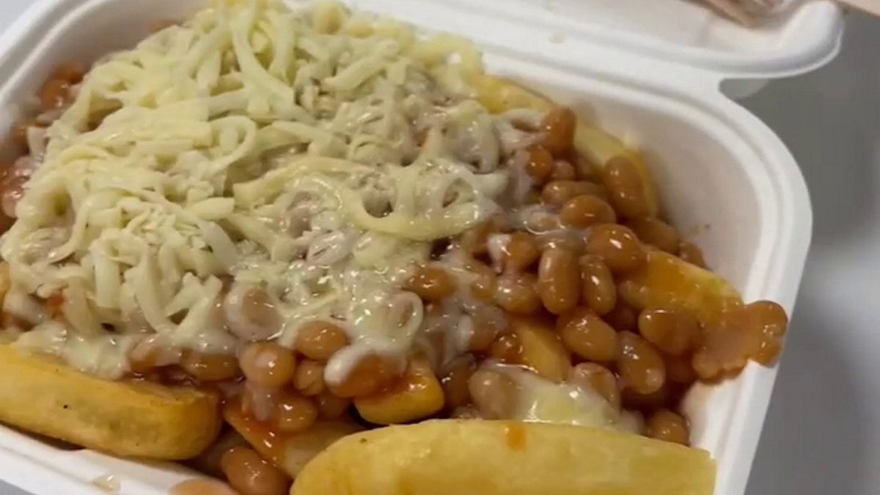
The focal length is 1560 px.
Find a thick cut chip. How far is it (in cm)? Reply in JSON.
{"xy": [584, 132], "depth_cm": 37.4}
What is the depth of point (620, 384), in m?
0.331
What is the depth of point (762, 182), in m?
0.348
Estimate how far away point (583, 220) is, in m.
0.347
